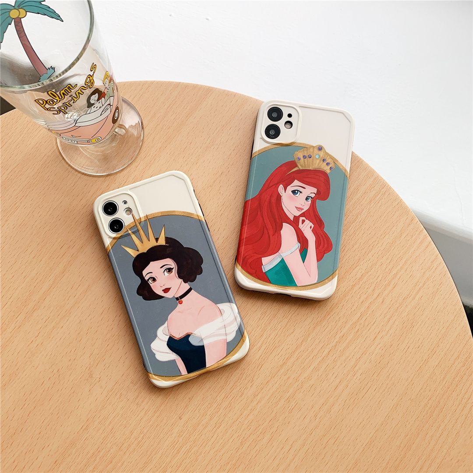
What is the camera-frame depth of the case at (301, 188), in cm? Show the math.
Opposite edges: (309, 104), (282, 293)
Real size parallel to the image plane ≈ 14.9 cm
Size in pixels = √((309 − 282)² + (293 − 104)²) = 191 px
Focal length ≈ 470 px
Distance from the camera = focal length × real size ÷ size in pixels = 470 × 14.9 ÷ 191 = 36.7 cm
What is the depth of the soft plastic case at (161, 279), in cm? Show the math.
Opposite edges: (136, 182), (203, 372)
Real size parallel to the image plane ≈ 15.2 cm
Size in pixels = √((203 − 136)² + (372 − 182)²) = 201 px
Distance from the camera = focal length × real size ÷ size in pixels = 470 × 15.2 ÷ 201 = 35.5 cm
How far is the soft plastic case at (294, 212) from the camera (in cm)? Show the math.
Opposite edges: (310, 105), (283, 294)
Real size parallel to the image plane ≈ 14.9 cm
Size in pixels = √((310 − 283)² + (294 − 105)²) = 191 px
Distance from the camera = focal length × real size ÷ size in pixels = 470 × 14.9 ÷ 191 = 36.7 cm
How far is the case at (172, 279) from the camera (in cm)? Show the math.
Opposite edges: (132, 183), (203, 373)
Real size parallel to the image plane ≈ 15.4 cm
Size in pixels = √((203 − 132)² + (373 − 183)²) = 203 px
Distance from the camera = focal length × real size ÷ size in pixels = 470 × 15.4 ÷ 203 = 35.7 cm
